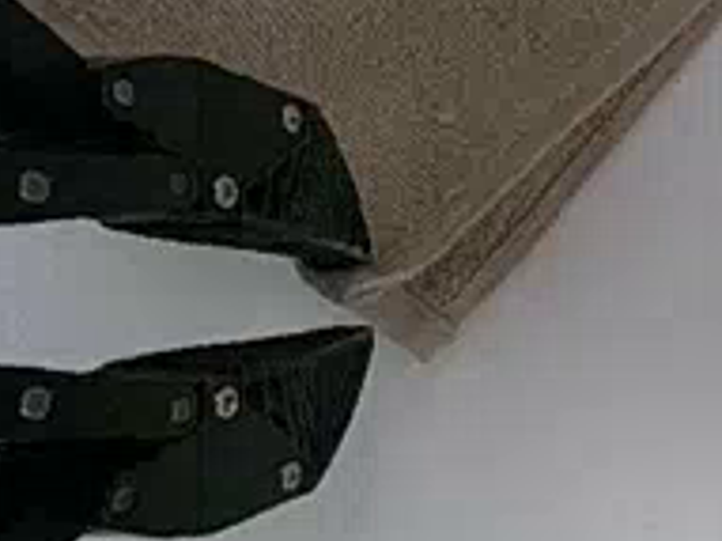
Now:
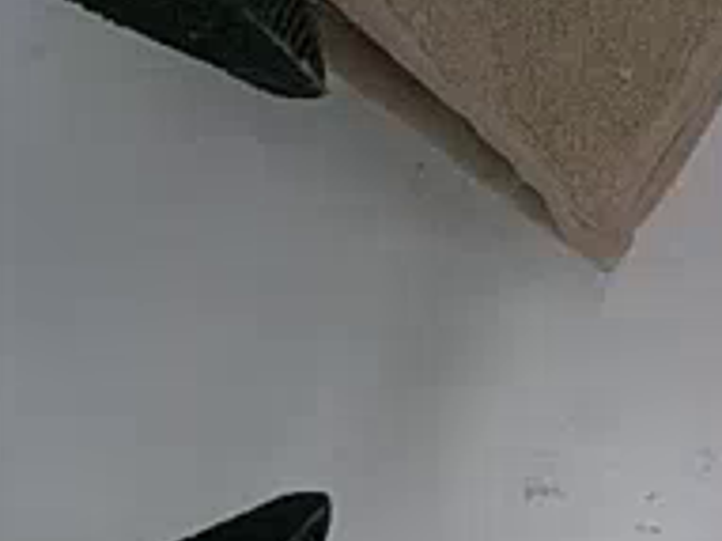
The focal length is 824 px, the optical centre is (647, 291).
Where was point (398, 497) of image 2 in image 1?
out of view
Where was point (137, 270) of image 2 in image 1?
out of view
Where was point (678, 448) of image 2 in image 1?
out of view
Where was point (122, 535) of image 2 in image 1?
out of view
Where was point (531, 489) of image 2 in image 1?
out of view
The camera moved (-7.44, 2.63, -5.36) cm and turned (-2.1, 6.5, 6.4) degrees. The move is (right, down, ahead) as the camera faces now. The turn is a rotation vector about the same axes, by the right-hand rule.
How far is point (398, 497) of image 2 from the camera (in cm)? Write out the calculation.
In image 1: out of view, so can't triangulate
Depth by eye ~ 26.5 cm
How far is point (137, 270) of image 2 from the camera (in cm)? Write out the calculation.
In image 1: out of view, so can't triangulate
Depth by eye ~ 22.5 cm
